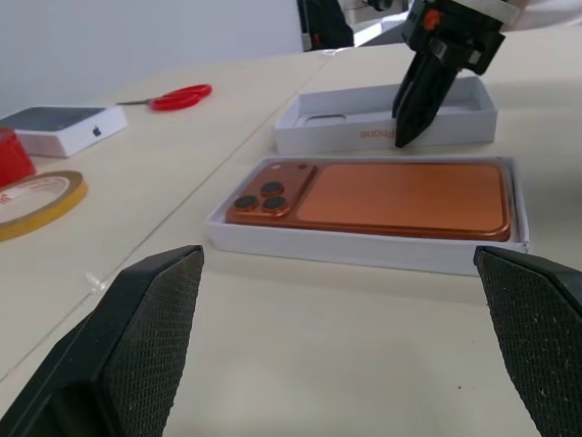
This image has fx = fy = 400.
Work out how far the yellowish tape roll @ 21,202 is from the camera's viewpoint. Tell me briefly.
The estimated depth of the yellowish tape roll @ 21,202 from the camera is 37cm.
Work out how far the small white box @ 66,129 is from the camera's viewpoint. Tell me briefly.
The estimated depth of the small white box @ 66,129 from the camera is 46cm.
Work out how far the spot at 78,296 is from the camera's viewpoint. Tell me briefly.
The estimated depth of the spot at 78,296 from the camera is 24cm.
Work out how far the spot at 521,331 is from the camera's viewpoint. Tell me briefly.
The estimated depth of the spot at 521,331 from the camera is 8cm.
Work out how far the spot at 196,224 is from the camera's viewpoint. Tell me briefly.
The estimated depth of the spot at 196,224 from the camera is 28cm.
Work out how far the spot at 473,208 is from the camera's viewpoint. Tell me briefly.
The estimated depth of the spot at 473,208 from the camera is 21cm.
